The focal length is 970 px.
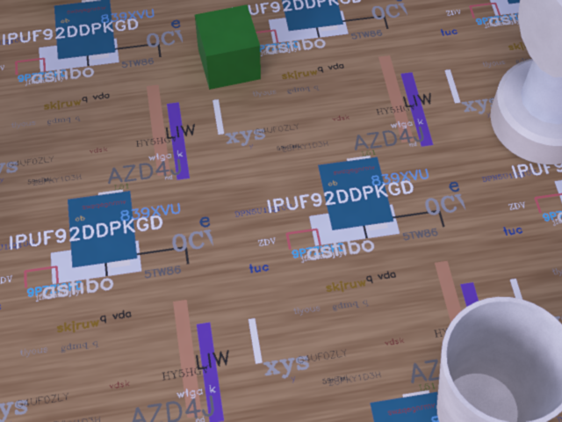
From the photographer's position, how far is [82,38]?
836 millimetres

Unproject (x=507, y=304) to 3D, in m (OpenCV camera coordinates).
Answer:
(0.143, 0.059, 0.610)

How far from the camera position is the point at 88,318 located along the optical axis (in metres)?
0.71

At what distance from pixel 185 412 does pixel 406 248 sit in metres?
0.21

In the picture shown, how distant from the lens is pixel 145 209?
0.75 m

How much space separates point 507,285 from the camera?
725 mm

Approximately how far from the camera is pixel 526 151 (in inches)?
30.18

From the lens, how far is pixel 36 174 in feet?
2.52

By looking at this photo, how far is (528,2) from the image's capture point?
67.9 centimetres

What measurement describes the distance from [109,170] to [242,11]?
170mm

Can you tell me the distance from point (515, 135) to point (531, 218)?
0.07m

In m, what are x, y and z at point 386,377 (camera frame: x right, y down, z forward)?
(0.076, 0.119, 0.689)

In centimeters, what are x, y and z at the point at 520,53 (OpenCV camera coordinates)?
(20.7, -13.6, 83.3)

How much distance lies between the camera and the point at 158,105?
0.80 m

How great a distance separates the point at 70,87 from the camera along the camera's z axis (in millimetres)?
810
